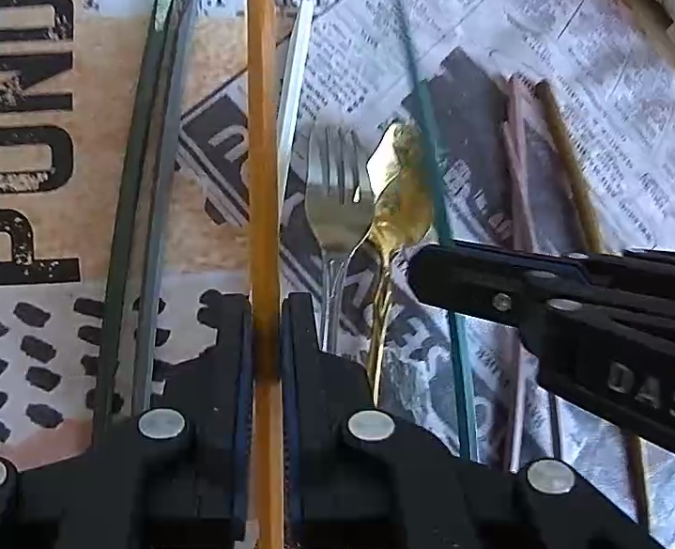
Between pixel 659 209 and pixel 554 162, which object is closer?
pixel 554 162

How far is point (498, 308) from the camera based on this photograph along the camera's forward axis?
0.15 m

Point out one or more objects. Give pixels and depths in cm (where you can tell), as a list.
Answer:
- orange chopstick (258,51)
- silver fork (331,180): 21.5 cm
- white chopstick (291,86): 21.7 cm

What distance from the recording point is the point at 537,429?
21.8 cm

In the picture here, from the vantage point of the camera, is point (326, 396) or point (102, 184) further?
point (102, 184)

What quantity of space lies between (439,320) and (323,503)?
0.15 m

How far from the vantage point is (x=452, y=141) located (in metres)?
0.24

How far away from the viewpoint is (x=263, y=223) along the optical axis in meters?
0.13

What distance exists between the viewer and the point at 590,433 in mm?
227

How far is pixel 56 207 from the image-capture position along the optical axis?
17.6 centimetres

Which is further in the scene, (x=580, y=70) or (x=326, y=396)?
(x=580, y=70)

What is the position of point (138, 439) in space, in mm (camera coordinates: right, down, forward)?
(-28, 25, 78)

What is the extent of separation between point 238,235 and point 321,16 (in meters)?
0.11

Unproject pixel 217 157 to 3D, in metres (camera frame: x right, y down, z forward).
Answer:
(-0.043, -0.042, 0.202)

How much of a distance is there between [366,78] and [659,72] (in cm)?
21.7

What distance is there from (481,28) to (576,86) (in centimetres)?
6.4

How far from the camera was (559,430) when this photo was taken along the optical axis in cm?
22.1

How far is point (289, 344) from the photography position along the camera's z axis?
0.342ft
